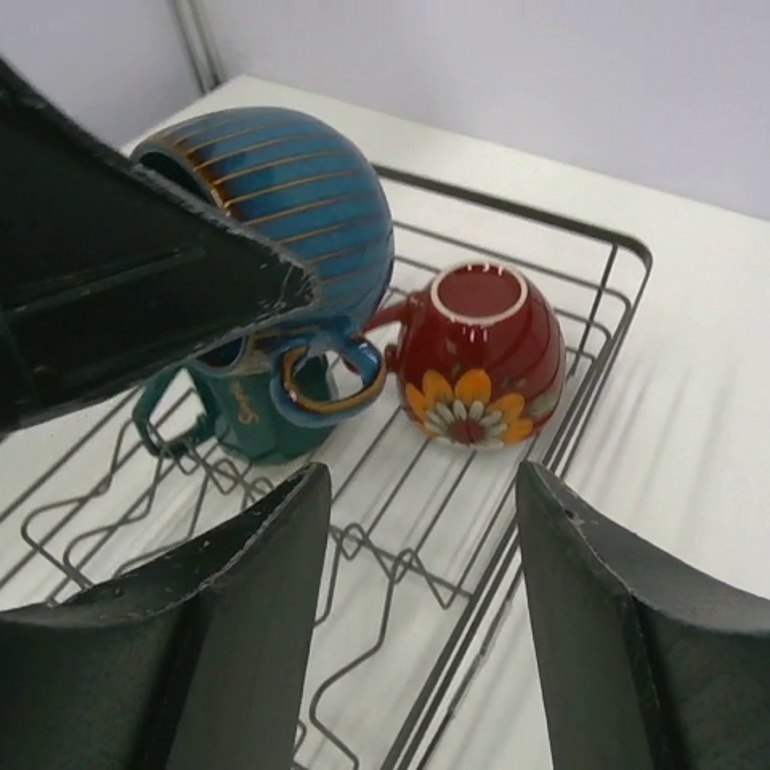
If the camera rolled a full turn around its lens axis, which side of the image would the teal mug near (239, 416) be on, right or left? left
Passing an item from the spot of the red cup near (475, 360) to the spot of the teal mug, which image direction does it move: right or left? left
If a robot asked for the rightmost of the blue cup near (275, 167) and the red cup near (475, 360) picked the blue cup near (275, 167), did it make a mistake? yes
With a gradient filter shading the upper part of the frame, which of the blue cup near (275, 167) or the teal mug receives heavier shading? the blue cup
